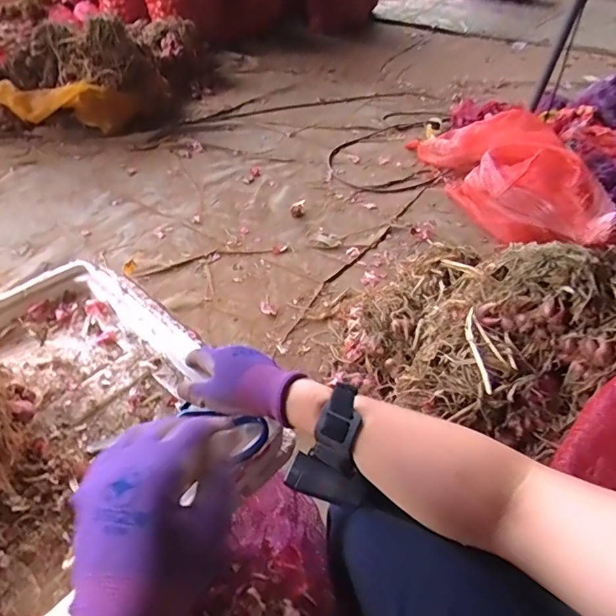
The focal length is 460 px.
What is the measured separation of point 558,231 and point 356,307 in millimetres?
730

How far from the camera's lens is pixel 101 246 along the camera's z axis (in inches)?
49.00

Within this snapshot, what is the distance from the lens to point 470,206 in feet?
4.919

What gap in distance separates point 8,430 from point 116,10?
103.07 inches

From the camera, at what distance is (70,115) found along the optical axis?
1.736m

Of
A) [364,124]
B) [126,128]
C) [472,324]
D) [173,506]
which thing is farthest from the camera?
[364,124]

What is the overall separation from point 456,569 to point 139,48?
1892 millimetres

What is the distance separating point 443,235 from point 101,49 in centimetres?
133.8

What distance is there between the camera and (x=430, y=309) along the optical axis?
101.6 cm

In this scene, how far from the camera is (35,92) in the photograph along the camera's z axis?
1556 mm

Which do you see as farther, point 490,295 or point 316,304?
point 316,304

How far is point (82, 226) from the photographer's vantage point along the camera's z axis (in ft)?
4.256

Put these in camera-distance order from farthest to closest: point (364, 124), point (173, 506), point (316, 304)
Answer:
1. point (364, 124)
2. point (316, 304)
3. point (173, 506)

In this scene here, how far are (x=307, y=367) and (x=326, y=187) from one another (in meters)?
0.763

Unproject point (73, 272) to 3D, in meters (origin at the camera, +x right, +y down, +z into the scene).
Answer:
(-0.337, -0.051, 0.646)

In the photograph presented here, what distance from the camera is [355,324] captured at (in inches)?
41.69

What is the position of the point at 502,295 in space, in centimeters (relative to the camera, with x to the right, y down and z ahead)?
(35.8, -2.4, 87.4)

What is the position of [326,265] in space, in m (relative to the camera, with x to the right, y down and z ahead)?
(0.048, -0.118, 1.263)

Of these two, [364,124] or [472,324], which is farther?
[364,124]

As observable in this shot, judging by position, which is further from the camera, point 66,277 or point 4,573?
point 66,277

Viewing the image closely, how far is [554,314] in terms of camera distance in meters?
0.832

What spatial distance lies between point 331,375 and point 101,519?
0.787 metres

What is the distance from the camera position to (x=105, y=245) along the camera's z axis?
1.248m
